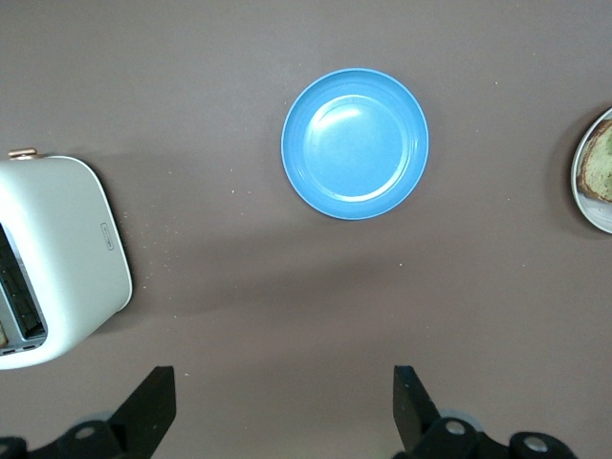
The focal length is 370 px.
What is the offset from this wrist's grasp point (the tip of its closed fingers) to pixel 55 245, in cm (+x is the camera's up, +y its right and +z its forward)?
(5.0, -25.9, 22.6)

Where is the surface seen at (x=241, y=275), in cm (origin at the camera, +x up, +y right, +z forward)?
(-6.3, -10.1, 55.2)

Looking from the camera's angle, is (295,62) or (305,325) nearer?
(295,62)

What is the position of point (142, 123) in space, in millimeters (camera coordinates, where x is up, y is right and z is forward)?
(149, -225, 500)

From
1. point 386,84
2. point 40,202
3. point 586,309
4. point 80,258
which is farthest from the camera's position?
point 586,309

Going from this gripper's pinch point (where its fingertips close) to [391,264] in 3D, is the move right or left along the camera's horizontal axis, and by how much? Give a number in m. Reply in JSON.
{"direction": "right", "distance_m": 0.134}

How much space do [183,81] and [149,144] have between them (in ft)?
0.316

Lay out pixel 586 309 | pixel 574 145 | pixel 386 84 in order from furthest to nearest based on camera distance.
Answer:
pixel 586 309, pixel 574 145, pixel 386 84

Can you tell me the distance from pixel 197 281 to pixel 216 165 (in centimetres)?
17.4

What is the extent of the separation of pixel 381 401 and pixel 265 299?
260mm

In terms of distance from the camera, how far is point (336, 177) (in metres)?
0.517

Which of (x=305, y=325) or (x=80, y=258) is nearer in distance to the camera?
(x=80, y=258)

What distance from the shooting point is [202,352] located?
22.78 inches

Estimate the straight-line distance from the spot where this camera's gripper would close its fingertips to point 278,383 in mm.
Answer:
469

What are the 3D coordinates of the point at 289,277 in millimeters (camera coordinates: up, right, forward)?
(-66, -30, 556)

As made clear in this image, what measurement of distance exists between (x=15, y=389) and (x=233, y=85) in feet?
1.907

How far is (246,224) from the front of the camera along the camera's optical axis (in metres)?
0.535

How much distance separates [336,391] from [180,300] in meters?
0.289

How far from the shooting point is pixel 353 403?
608 millimetres

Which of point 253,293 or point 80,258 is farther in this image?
point 253,293

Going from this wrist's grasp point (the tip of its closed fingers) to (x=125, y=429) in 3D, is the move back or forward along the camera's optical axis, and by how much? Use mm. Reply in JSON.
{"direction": "back", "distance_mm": 51}

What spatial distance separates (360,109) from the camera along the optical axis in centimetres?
49.7

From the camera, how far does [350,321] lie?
575 mm

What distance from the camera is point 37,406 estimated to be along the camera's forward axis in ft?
1.938

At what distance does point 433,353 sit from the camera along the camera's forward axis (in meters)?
0.593

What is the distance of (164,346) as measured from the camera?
0.574 meters

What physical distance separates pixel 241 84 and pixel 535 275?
0.519 metres
